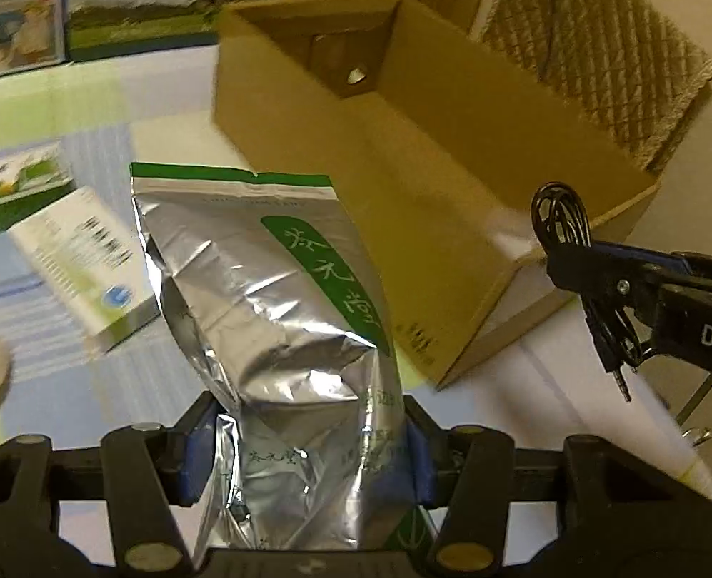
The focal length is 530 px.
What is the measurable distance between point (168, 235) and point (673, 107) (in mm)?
784

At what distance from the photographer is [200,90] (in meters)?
0.530

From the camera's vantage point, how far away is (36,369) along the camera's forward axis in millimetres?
296

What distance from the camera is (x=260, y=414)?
12.2 centimetres

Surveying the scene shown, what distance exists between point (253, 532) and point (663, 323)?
5.40 inches

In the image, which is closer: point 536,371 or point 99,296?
point 99,296

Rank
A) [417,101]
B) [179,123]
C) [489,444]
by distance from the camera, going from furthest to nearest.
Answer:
1. [417,101]
2. [179,123]
3. [489,444]

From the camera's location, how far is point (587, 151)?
16.48 inches

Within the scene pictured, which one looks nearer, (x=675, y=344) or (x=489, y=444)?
(x=489, y=444)

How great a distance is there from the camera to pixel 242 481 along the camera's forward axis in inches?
4.75

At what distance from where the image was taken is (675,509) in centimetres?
6.5

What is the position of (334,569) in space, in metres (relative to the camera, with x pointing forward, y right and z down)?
(0.060, -0.002, 0.035)

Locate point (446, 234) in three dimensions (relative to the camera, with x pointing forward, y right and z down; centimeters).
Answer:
(29.5, 5.1, -3.0)

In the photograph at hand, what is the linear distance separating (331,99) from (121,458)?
28.9cm

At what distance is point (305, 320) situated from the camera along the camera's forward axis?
13.1 centimetres

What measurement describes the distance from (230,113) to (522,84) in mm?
267

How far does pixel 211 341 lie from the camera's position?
0.424 feet
